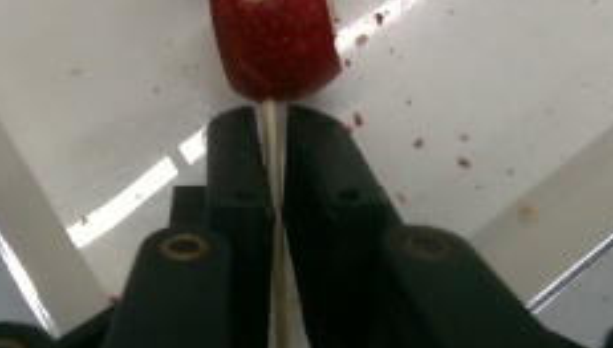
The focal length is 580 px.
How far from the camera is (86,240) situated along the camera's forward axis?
10.9 cm

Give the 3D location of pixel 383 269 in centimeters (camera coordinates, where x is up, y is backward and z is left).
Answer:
(-1.1, -7.1, -0.9)

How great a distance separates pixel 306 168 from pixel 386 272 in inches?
0.82

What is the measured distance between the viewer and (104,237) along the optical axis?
0.361ft

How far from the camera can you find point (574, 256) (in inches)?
4.36

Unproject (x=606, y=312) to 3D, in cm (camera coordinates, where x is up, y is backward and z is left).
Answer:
(-2.7, -12.8, -5.8)

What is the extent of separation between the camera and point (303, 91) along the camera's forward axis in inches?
3.61

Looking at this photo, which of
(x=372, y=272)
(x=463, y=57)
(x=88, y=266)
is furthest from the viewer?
(x=463, y=57)

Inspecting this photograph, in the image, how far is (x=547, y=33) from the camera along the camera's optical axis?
0.444ft

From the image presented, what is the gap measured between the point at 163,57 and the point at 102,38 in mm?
14

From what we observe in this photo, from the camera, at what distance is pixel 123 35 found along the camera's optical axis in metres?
0.118

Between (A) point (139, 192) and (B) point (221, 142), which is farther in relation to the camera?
(A) point (139, 192)

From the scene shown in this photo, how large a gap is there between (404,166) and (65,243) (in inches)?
2.75

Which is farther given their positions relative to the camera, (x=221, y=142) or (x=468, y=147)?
(x=468, y=147)

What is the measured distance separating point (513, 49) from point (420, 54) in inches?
0.82

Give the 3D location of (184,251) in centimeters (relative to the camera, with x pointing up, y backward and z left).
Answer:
(-0.9, -6.9, 1.5)

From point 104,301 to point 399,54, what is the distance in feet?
0.260

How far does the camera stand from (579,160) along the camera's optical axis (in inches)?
5.14

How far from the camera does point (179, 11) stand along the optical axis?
12.1 centimetres

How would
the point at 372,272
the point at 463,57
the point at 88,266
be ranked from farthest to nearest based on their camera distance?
the point at 463,57 > the point at 88,266 > the point at 372,272

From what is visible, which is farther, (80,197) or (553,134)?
(553,134)

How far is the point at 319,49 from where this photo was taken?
0.282 ft

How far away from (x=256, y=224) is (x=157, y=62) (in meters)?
0.057
